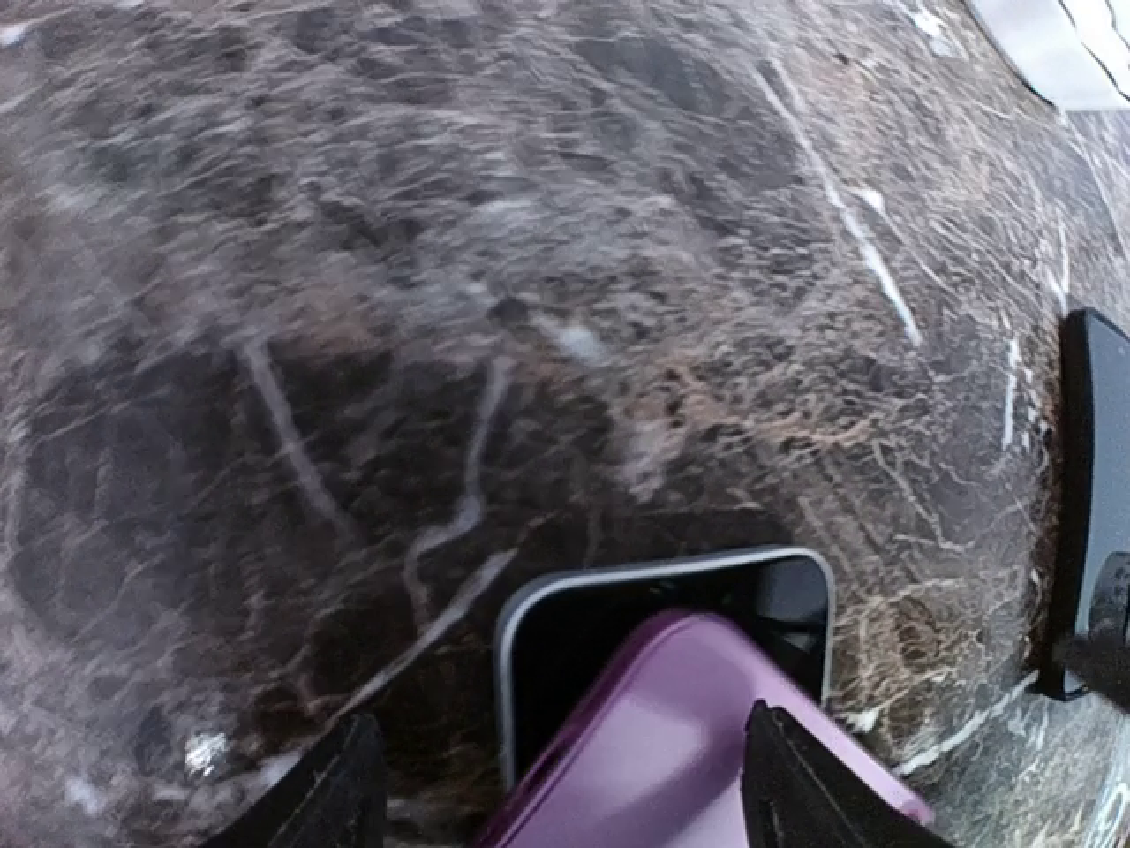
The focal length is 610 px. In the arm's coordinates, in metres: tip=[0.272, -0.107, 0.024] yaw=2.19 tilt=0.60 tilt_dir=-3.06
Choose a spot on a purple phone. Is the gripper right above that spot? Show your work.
Purple phone: at (641, 769)
Spot straight below the gripper: (565, 748)
Offset right in the picture ≈ 0.012 m
Offset up in the picture ≈ -0.004 m
Picture right, in the arm's axes = (cos(yaw), sin(yaw)) = (cos(2.19), sin(2.19)) = (-0.580, 0.814)
Picture up, in the arm's axes = (-sin(yaw), cos(yaw)) = (-0.814, -0.580)
Move = offset right × picture right + offset up × picture up = 0.012 × (-0.580, 0.814) + (-0.004) × (-0.814, -0.580) = (-0.004, 0.012) m
Target = tip + move = (0.272, -0.107) + (-0.004, 0.012) = (0.268, -0.095) m
Distance to move = √((-0.004)² + 0.012²) = 0.013 m
Lined up (within 0.02 m)? 0.013 < 0.02, so yes
